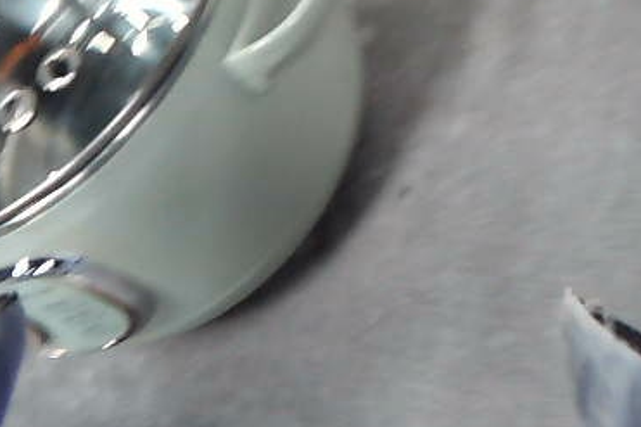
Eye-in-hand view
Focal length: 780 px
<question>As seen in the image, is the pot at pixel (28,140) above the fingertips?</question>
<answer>yes</answer>
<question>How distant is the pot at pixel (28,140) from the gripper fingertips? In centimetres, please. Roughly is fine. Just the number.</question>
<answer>36</answer>
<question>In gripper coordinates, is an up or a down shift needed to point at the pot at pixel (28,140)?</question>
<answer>down</answer>
